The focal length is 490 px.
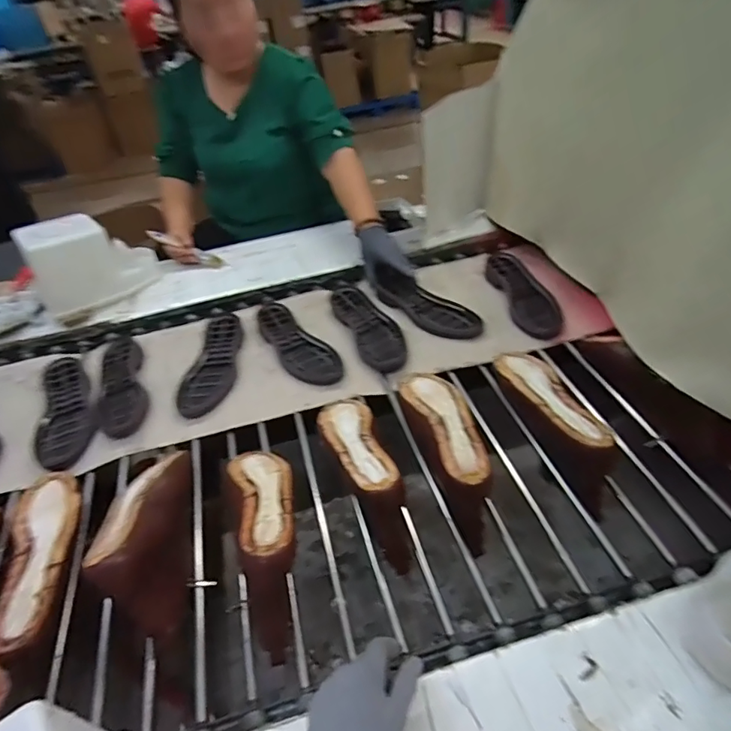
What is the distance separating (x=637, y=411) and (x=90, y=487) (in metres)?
0.877

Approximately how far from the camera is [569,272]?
0.959 meters

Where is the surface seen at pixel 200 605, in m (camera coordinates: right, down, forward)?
(-0.206, 0.298, 0.605)

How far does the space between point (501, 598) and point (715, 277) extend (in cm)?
52.5

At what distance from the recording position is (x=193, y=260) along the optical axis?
1.189 metres

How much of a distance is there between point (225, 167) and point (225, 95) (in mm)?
170

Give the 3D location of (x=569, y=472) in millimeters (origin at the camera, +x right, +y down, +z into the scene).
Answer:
(296, 155, 706)

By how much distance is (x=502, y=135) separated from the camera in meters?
1.069

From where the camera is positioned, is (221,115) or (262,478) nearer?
(262,478)

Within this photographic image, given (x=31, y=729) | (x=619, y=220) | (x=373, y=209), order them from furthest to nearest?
(x=373, y=209) → (x=619, y=220) → (x=31, y=729)

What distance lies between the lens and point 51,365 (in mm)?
963

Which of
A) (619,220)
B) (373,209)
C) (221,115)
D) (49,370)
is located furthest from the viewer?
(221,115)

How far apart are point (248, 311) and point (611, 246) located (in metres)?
0.711

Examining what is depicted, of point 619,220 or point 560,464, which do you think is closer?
point 560,464

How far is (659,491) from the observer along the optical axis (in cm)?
66.7

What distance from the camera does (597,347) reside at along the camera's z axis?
833mm

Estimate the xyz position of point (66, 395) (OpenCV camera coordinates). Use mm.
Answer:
(-550, 56, 894)

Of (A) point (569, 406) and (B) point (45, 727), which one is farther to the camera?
(A) point (569, 406)

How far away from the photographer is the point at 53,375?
92.7 centimetres

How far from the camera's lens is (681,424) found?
715mm

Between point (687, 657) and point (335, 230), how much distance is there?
3.662 ft

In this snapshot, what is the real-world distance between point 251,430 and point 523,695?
0.538m

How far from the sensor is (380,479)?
0.616 meters
